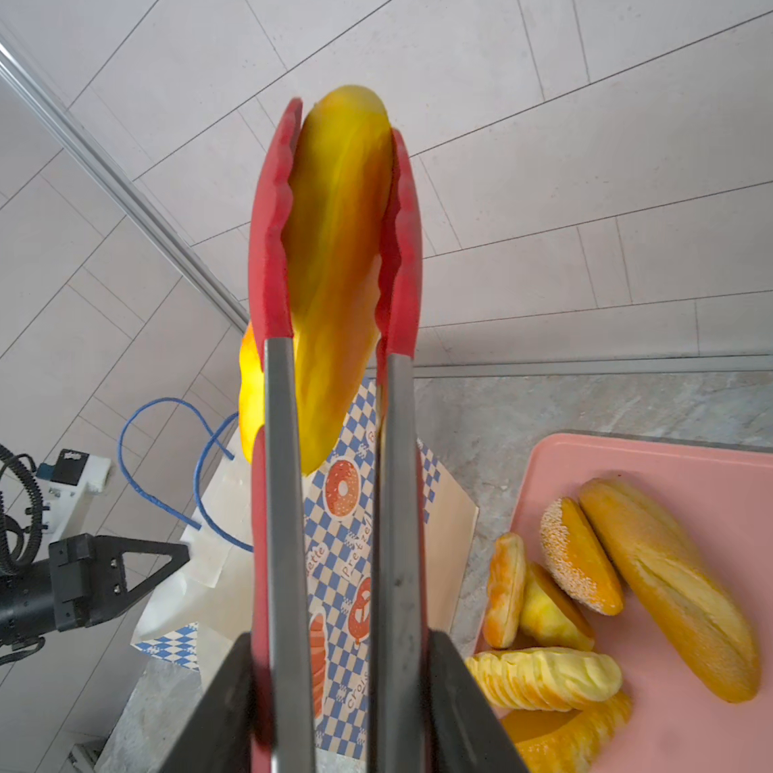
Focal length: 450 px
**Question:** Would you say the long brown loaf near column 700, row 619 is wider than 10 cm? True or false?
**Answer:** False

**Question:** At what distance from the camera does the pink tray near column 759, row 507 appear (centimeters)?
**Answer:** Around 42.4 cm.

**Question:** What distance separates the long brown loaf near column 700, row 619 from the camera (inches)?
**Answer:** The camera is 14.4 in from the long brown loaf near column 700, row 619.

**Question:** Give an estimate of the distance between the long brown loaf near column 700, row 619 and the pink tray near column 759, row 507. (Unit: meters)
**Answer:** Roughly 0.137 m.

